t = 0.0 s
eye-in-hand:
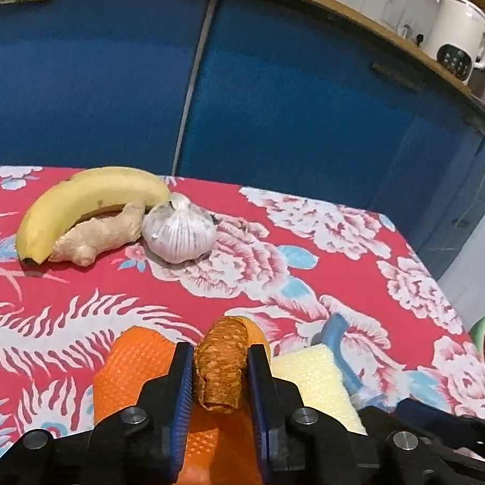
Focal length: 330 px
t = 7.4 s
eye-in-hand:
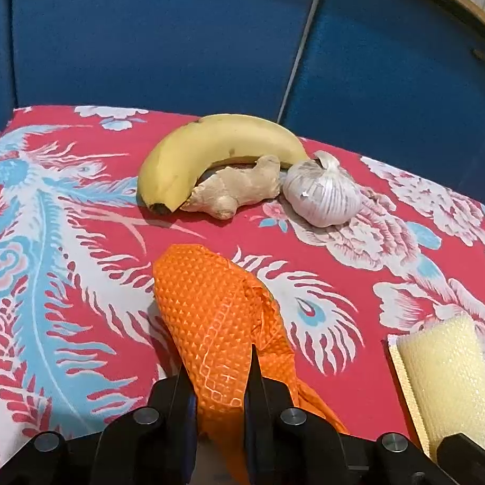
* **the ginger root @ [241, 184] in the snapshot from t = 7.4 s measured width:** 0.027 meters
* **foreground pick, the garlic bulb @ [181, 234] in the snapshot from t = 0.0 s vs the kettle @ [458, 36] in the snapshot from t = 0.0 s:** the garlic bulb
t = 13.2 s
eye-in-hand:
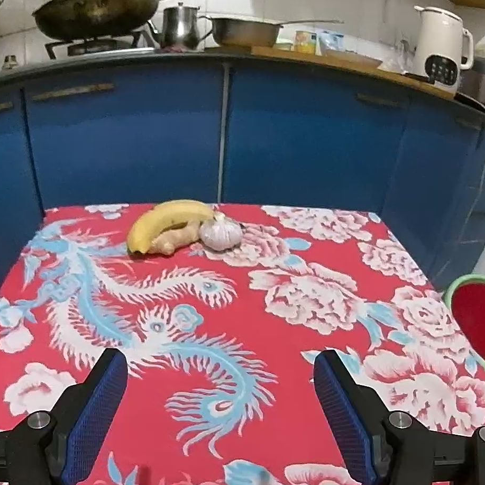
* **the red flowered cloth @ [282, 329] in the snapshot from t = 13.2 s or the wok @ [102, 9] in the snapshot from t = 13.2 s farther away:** the wok
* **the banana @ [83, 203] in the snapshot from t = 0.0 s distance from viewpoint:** 0.233 meters
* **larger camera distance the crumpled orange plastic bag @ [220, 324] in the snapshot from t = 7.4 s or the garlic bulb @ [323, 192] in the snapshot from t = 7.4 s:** the garlic bulb
